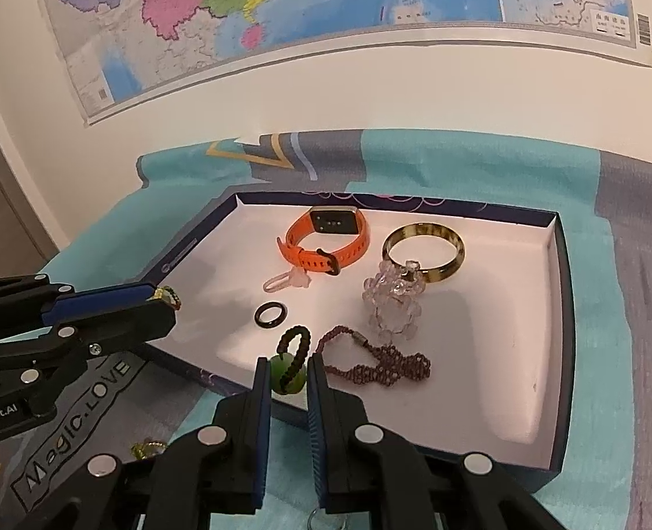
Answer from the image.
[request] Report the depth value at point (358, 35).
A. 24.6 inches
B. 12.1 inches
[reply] B
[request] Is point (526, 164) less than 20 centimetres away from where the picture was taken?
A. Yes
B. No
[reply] B
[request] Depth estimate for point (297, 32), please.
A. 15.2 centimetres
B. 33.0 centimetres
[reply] B
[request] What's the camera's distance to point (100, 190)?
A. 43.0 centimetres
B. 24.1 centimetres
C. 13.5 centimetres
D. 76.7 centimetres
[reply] D
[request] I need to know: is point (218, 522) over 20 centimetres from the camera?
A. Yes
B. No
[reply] B
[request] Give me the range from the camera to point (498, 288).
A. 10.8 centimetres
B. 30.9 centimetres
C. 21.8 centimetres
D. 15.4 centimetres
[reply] C
